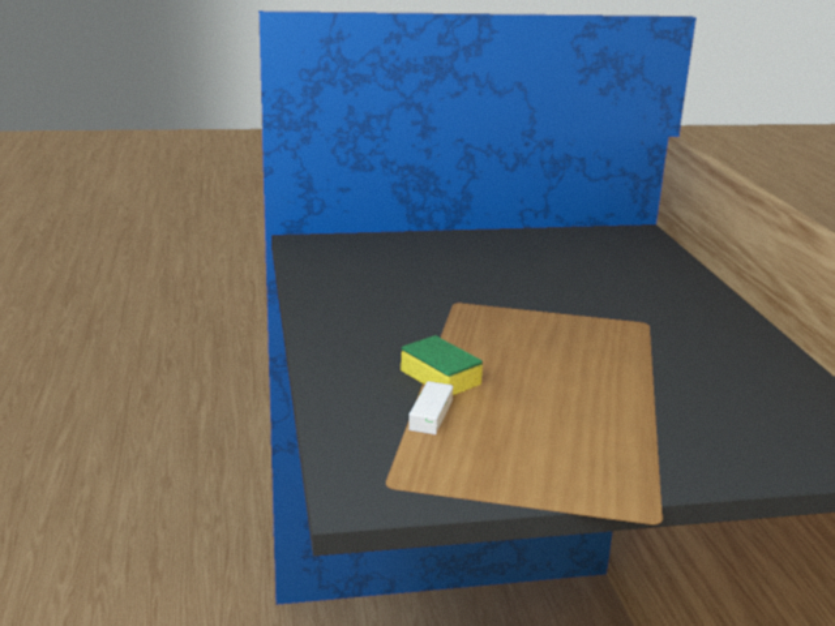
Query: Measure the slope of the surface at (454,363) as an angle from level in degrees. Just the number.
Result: 1
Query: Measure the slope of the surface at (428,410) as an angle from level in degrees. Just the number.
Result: 1
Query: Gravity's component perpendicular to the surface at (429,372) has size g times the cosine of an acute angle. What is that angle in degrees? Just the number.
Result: 88
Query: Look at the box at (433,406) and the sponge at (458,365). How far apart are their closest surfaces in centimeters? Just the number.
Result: 0.6
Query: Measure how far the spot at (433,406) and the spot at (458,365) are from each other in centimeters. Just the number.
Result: 8.6
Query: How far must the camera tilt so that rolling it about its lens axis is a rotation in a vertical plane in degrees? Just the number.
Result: 24
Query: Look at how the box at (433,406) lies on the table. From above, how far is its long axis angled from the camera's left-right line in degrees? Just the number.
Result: 75
